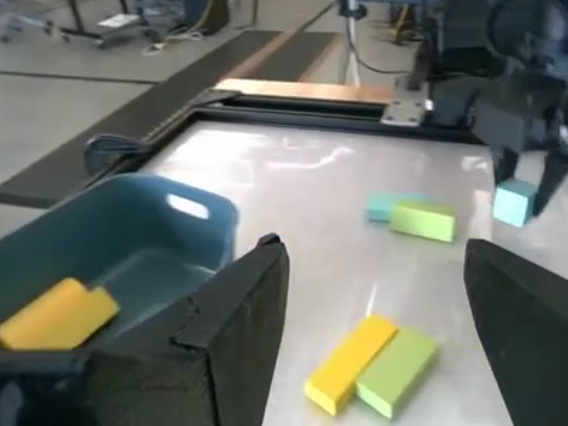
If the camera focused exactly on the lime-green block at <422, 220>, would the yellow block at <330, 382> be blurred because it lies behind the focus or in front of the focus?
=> in front of the focus
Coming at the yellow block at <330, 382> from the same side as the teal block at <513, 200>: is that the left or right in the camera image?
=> right
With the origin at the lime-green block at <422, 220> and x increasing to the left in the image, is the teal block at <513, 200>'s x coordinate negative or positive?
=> negative
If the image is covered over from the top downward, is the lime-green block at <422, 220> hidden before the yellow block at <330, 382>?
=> yes
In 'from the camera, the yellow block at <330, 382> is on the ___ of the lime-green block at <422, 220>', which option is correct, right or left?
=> left
